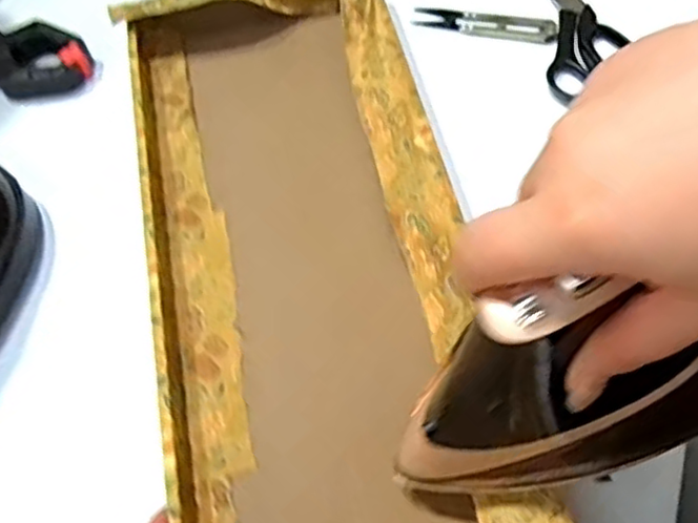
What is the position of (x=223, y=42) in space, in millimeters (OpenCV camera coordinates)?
(-87, -153, 501)

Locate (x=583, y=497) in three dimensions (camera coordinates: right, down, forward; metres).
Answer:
(0.113, 0.113, 0.334)

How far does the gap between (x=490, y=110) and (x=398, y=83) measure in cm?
7.5

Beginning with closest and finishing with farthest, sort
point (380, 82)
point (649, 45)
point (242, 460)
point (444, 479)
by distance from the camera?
point (649, 45)
point (444, 479)
point (242, 460)
point (380, 82)

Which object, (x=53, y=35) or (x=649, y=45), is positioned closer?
(x=649, y=45)

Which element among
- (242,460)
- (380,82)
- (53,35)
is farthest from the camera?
(53,35)

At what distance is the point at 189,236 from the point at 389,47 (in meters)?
0.175

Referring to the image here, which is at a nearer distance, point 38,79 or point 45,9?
point 38,79

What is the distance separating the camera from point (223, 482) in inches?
13.96

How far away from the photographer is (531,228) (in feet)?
0.663

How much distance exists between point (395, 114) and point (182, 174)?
0.136 m

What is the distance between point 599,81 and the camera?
0.202 m

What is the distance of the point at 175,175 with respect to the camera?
0.446 meters

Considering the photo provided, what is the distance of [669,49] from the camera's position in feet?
0.626

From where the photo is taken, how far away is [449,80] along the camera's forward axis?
1.598 ft

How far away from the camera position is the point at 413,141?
16.65 inches

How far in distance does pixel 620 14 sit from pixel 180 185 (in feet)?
1.225

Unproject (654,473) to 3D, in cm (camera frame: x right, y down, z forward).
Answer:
(15.4, 10.7, 34.6)

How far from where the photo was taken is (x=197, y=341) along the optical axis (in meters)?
0.390

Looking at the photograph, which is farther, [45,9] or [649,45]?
[45,9]

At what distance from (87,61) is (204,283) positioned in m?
0.196

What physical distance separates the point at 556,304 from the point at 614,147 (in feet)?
0.185

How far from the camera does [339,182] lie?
47.5cm
